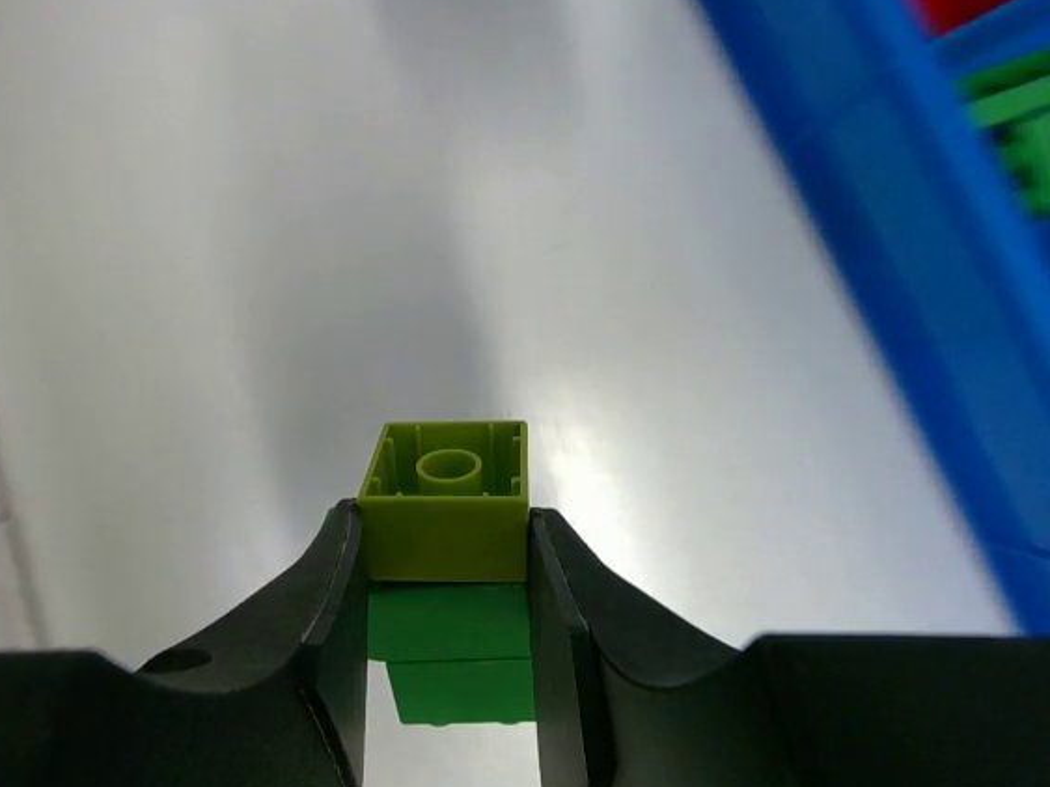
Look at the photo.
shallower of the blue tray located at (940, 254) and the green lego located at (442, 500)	green lego
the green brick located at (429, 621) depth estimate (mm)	140
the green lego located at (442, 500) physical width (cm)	3
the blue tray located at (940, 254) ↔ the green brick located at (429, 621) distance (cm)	18
